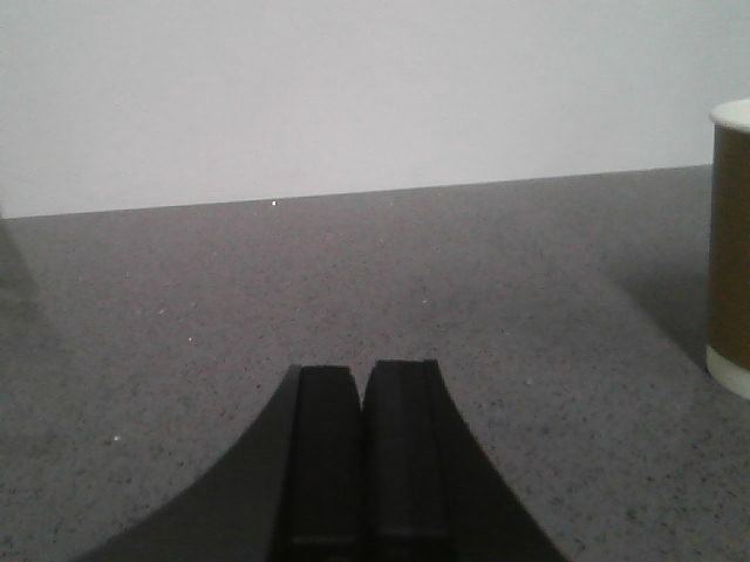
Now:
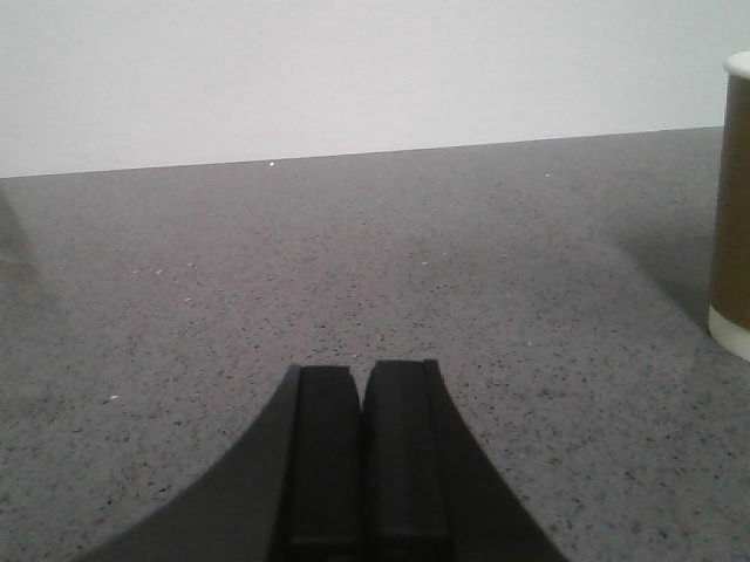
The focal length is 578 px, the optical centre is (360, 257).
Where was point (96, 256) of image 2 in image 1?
[100, 296]
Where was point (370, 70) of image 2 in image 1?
[370, 113]
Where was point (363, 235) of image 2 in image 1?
[364, 274]
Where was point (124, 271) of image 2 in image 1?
[128, 310]
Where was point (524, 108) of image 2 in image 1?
[520, 148]
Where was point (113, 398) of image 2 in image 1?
[115, 439]
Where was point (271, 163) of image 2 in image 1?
[273, 202]
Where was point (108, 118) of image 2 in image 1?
[114, 160]
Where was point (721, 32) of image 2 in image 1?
[711, 74]
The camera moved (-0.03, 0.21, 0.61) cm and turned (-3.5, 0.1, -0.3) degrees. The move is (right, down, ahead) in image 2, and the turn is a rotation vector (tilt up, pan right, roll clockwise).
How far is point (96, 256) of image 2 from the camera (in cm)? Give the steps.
In image 1: (100, 296)
Lens distortion: small
Corrected for the turn = (100, 296) rotated by (3.5, -0.1, 0.3) degrees = (99, 259)
Parallax in x = 99 - 96 = 3 px, too small to triangulate
Depth by eye: about 44.1 cm
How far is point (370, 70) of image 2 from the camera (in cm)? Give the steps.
In image 1: (370, 113)
Lens distortion: small
Corrected for the turn = (370, 113) rotated by (3.5, -0.1, 0.3) degrees = (370, 75)
Parallax in y = 75 - 70 = 5 px, too small to triangulate
Depth by eye: about 61.2 cm
